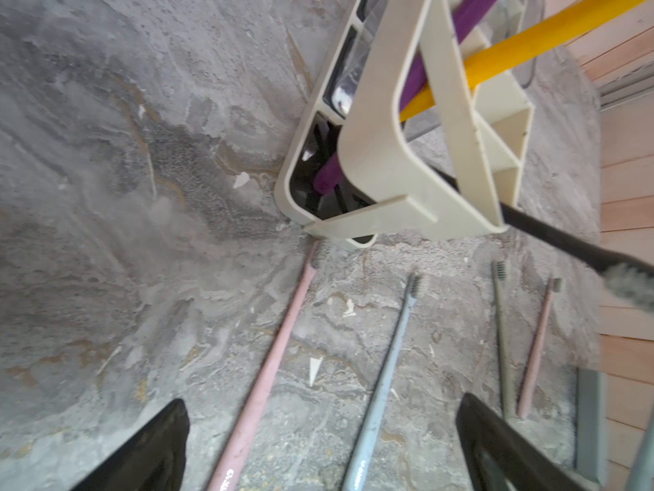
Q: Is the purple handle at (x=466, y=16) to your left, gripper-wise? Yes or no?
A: no
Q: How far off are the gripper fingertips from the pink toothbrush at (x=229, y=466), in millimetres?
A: About 106 mm straight-line.
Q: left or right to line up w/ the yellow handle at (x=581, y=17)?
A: Right!
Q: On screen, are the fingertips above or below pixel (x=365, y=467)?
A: The fingertips appear above pixel (x=365, y=467) in the image.
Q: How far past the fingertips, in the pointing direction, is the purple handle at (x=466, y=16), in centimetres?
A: Around 7.1 cm to go.
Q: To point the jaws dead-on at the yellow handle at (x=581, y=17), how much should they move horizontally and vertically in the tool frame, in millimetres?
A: It's 75 mm to the right and 108 mm up.
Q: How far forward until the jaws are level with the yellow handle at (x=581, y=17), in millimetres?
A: Around 37 mm to go.
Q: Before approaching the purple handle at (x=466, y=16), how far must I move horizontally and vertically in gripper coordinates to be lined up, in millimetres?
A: The alignment correction needed for the purple handle at (x=466, y=16) in gripper coordinates is 56 mm to the right and 116 mm up.
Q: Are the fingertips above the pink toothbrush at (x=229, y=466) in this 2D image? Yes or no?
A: Yes.
